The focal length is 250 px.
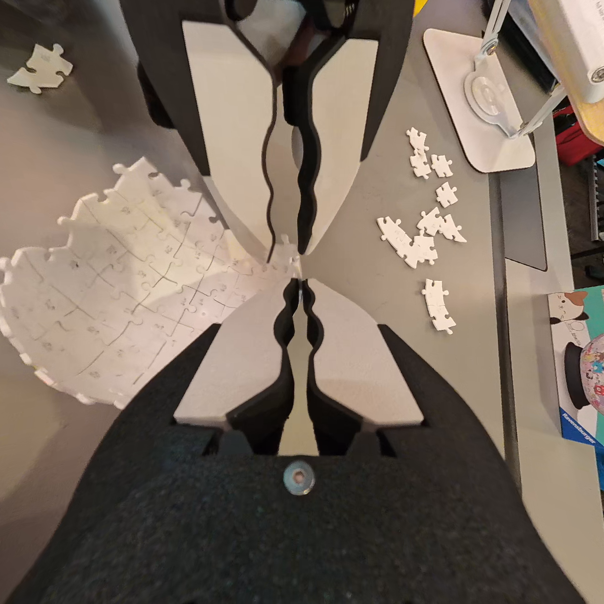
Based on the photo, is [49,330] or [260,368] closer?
[260,368]

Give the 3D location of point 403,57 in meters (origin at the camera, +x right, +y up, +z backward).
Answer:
(0.039, 0.095, -0.098)

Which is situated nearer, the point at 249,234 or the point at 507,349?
the point at 249,234

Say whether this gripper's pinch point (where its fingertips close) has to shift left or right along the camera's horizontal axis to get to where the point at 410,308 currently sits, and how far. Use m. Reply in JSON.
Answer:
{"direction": "right", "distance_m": 0.118}

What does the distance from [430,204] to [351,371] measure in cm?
31.2

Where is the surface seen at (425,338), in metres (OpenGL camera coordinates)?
(0.134, -0.040, -0.274)

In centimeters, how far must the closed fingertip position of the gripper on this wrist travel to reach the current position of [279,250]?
3.5

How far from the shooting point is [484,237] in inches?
13.33

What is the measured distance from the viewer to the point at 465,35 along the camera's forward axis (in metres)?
0.399

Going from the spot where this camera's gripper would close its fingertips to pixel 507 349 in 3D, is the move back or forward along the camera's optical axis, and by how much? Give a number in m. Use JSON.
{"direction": "forward", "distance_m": 0.174}

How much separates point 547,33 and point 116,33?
39.7 centimetres

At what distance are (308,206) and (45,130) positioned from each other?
0.211 m

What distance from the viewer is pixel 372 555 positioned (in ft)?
0.132

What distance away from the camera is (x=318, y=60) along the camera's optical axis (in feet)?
0.298

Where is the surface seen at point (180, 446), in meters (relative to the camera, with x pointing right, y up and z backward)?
(-0.028, -0.033, -0.057)

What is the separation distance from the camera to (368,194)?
28.1 centimetres

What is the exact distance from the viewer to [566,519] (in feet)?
0.990

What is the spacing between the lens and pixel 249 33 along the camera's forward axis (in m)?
0.094

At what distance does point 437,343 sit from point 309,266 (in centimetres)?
16.7

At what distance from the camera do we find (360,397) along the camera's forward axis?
6.9 cm

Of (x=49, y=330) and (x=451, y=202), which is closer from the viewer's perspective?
(x=49, y=330)

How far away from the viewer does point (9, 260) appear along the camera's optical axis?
108 mm

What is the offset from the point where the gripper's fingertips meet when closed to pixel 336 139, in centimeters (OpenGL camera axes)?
(1.5, 5.9, 3.5)

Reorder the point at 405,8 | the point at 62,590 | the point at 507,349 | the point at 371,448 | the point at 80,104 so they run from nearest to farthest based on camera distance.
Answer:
the point at 62,590
the point at 371,448
the point at 405,8
the point at 80,104
the point at 507,349

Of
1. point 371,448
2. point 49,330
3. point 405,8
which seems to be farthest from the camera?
point 49,330

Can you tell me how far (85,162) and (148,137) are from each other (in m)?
0.051

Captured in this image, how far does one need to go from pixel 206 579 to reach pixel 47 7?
0.362 meters
